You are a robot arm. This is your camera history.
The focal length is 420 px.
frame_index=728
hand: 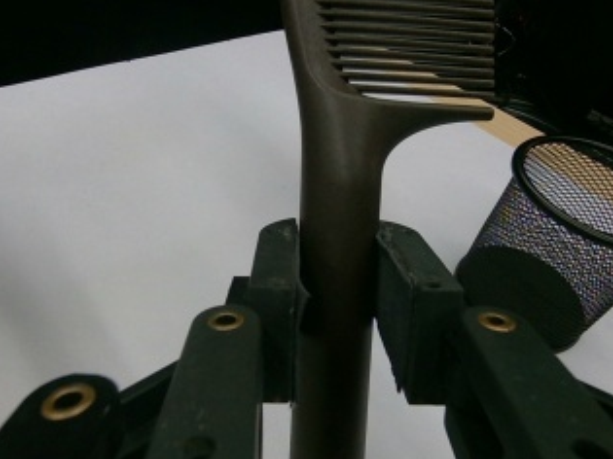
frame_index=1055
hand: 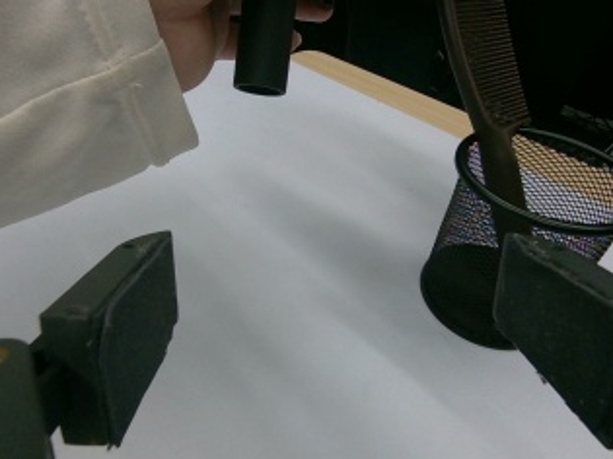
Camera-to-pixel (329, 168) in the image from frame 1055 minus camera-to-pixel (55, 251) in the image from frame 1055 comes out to 91 millimeters.
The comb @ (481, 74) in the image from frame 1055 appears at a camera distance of 221 millimeters.
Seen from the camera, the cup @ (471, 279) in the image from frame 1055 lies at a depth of 229 millimeters.
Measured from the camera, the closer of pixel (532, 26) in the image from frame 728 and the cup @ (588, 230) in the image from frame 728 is the cup @ (588, 230) in the image from frame 728.
